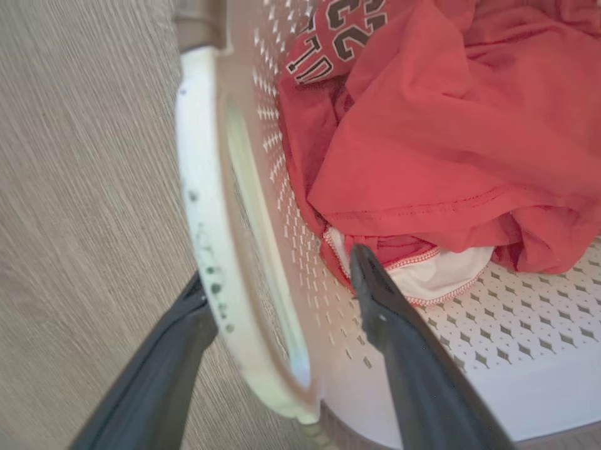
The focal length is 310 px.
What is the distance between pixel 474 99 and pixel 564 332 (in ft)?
0.410

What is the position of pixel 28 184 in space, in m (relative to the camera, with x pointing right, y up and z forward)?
(-0.204, 0.030, 0.221)

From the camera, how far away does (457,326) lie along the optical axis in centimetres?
16.8

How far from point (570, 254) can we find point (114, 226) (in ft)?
0.998

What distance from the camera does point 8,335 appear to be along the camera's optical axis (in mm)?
268

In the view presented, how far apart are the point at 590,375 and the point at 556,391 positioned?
19 millimetres

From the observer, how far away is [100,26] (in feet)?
0.618

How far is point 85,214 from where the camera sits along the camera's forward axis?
0.230 metres

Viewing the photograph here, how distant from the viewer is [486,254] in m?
0.185

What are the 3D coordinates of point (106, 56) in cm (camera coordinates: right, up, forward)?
(-12.9, 11.2, 19.4)

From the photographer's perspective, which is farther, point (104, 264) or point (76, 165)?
point (104, 264)

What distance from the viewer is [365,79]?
139 millimetres

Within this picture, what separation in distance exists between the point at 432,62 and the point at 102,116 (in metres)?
0.210

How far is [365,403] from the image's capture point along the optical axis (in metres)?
0.127

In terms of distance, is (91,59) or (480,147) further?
(91,59)

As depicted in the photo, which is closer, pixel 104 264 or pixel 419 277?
pixel 419 277

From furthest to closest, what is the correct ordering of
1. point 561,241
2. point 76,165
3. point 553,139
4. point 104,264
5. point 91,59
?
point 104,264 > point 76,165 > point 91,59 > point 561,241 > point 553,139

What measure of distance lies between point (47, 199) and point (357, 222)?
0.232 meters

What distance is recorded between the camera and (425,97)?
122mm

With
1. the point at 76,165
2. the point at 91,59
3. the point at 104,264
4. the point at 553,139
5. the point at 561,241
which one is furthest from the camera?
the point at 104,264

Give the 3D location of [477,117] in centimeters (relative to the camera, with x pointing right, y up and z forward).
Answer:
(7.6, 4.6, 12.8)

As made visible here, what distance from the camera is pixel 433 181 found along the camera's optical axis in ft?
0.488

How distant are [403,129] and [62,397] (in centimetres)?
39.1
